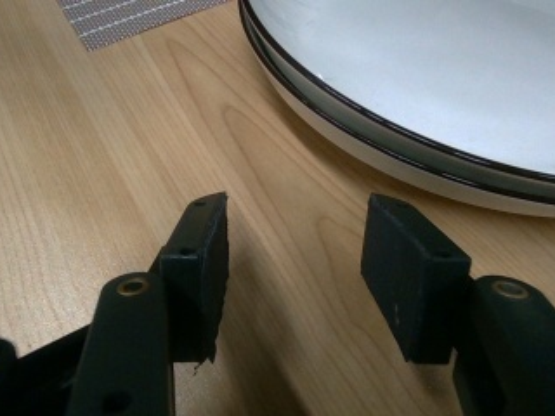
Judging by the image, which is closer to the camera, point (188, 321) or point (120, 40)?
point (188, 321)

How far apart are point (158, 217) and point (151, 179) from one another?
16 millimetres

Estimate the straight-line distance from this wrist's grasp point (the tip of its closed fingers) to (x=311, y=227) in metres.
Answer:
0.010

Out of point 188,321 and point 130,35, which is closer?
point 188,321

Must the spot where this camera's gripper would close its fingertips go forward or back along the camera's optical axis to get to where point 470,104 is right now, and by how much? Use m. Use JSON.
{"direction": "forward", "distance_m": 0.021}

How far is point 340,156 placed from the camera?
13.5 cm

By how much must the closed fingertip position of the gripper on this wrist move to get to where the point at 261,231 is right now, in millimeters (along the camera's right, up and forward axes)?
(-9, -1, 5)

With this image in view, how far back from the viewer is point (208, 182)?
127 millimetres

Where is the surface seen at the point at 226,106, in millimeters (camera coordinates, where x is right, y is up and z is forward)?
(-20, 39, 146)

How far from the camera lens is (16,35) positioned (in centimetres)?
16.6

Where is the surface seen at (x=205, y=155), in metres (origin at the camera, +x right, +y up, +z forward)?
(-0.026, 0.019, 0.133)

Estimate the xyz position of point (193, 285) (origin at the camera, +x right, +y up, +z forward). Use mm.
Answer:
(-15, -14, 68)

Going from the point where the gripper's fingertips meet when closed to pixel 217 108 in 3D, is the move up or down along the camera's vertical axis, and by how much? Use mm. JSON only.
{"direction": "up", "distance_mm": 45}

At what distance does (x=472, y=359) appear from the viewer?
0.068 m

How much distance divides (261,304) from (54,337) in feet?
0.186

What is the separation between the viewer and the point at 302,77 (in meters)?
0.098

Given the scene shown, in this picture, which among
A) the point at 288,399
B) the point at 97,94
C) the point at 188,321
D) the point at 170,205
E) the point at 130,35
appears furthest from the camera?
the point at 130,35

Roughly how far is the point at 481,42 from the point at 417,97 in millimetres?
45

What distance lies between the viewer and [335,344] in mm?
101

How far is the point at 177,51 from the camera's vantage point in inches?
6.39

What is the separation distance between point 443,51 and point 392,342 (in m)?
0.113

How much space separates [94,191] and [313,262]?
0.249 ft

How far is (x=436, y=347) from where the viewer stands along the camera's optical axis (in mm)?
73

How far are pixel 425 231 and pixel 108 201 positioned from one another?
0.097 meters

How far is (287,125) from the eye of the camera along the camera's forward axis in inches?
5.57

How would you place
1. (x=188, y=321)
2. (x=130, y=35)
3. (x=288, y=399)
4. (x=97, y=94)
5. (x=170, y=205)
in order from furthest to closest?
(x=130, y=35), (x=97, y=94), (x=170, y=205), (x=288, y=399), (x=188, y=321)

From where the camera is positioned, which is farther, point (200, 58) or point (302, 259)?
point (200, 58)
